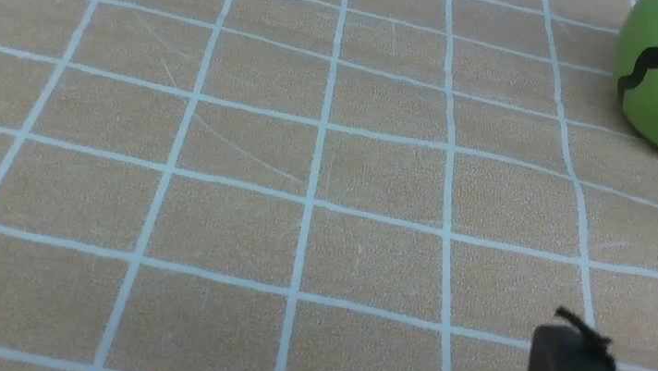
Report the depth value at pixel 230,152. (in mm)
Its depth is about 286 mm.
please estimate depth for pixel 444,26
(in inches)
14.6 in from the camera.
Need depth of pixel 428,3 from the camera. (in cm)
38.0 cm or so.
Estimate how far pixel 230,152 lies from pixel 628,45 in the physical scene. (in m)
I get 0.161 m.
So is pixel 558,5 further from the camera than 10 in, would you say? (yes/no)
yes
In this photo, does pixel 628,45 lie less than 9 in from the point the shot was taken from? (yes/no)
no
